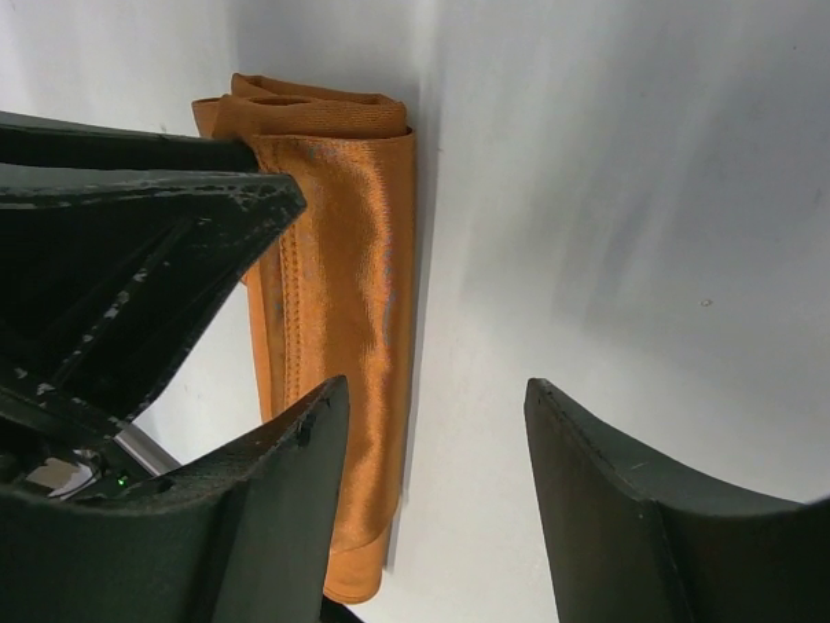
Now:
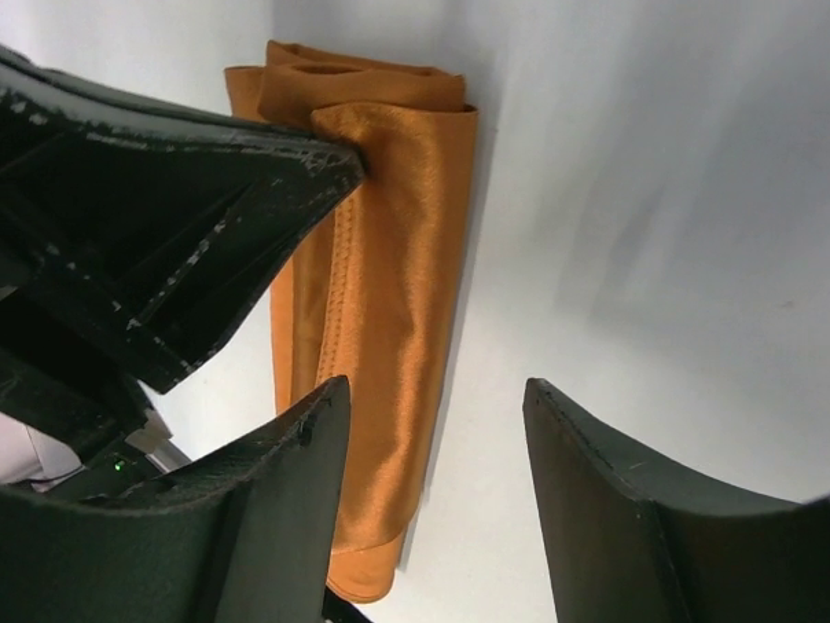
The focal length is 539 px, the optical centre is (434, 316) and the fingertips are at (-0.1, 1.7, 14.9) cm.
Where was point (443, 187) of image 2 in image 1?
[388, 207]
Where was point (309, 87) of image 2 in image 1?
[262, 117]
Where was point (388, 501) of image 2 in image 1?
[367, 502]
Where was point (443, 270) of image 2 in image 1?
[398, 283]
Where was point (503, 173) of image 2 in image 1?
[449, 191]
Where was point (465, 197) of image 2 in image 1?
[413, 214]
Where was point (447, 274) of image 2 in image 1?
[402, 286]
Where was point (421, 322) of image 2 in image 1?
[381, 333]
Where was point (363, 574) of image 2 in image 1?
[348, 575]
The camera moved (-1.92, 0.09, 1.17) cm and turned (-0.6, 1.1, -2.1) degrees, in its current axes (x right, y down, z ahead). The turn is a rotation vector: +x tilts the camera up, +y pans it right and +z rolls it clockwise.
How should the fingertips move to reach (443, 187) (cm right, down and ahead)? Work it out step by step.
Match in image 1: (388, 207)
Lens distortion: small
Without the rotation = (388, 207) rotated by (0.6, -1.1, 2.1) degrees = (382, 199)
Shift in x = 382 − 443 = -61 px
Pixels from centre = 382 − 434 = -52 px
Depth = (focal length × move right − pixels from centre × move ahead) ÷ shift = (539 × (-1.92) − (-52) × 1.17) ÷ (-61) = (-1034.88 − (-60.84)) ÷ (-61) = -974.04 ÷ (-61) = 16.0 cm
Right of the camera = (x − centre x) × depth ÷ focal length = (443 − 434) × 16.0 ÷ 539 = 0.3 cm
Down from the camera = (y − centre y) × depth ÷ focal length = (187 − 316) × 16.0 ÷ 539 = -3.8 cm
Offset = (right, down, depth) − fingertips = (0.3, -3.8, 16.0) − (-0.1, 1.7, 14.9) = (0.4, -5.5, 1.1) cm
Between the fingers? no
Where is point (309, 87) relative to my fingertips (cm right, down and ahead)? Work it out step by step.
Match in image 1: (262, 117)
Lens distortion: small
Without the rotation = (262, 117) rotated by (0.6, -1.1, 2.1) degrees = (257, 103)
Shift in x = 257 − 309 = -52 px
Pixels from centre = 257 − 434 = -177 px
Depth = (focal length × move right − pixels from centre × move ahead) ÷ shift = (539 × (-1.92) − (-177) × 1.17) ÷ (-52) = (-1034.88 − (-207.09)) ÷ (-52) = -827.79 ÷ (-52) = 15.9 cm
Right of the camera = (x − centre x) × depth ÷ focal length = (309 − 434) × 15.9 ÷ 539 = -3.7 cm
Down from the camera = (y − centre y) × depth ÷ focal length = (87 − 316) × 15.9 ÷ 539 = -6.8 cm
Offset = (right, down, depth) − fingertips = (-3.7, -6.8, 15.9) − (-0.1, 1.7, 14.9) = (-3.6, -8.5, 1.0) cm
Between the fingers? no
